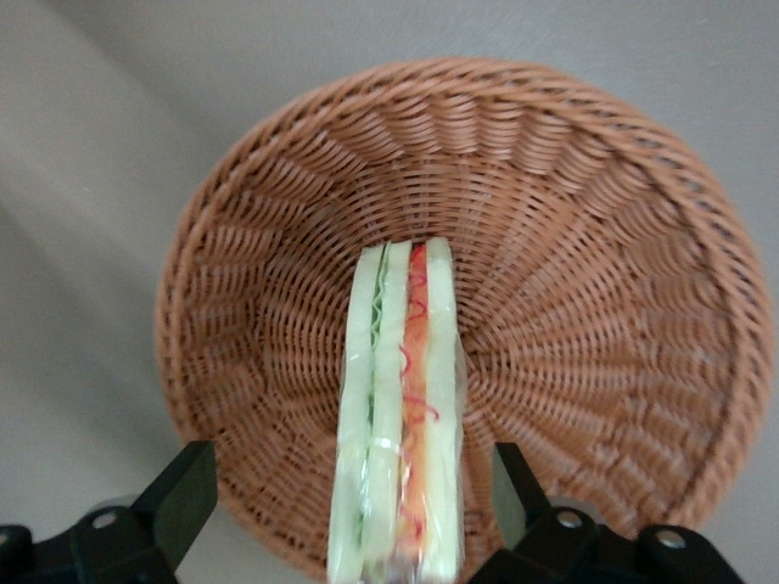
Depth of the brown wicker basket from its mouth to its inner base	4.4 centimeters
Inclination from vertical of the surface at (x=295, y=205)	31 deg
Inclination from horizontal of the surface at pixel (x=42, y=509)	0 deg
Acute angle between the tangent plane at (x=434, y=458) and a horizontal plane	44 deg
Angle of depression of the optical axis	72 deg
